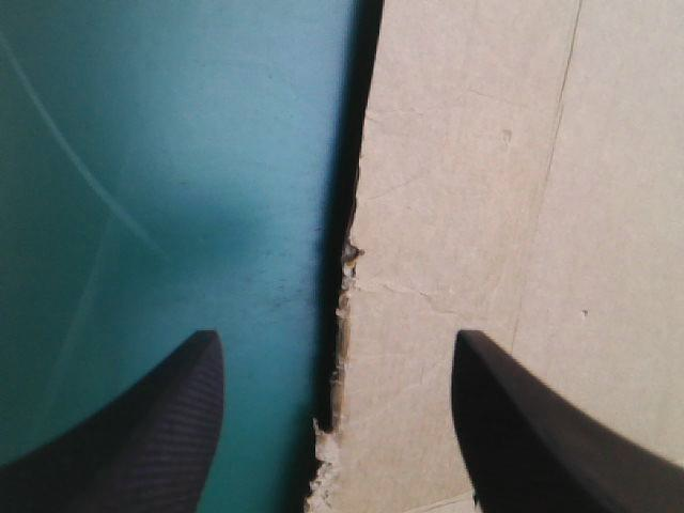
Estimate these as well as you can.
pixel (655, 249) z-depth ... 10.4 inches
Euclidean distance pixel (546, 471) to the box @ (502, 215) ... 6.5 inches
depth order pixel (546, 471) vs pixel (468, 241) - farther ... Pixel (468, 241)
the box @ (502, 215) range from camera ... 9.0 inches
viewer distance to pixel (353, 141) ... 7.8 inches
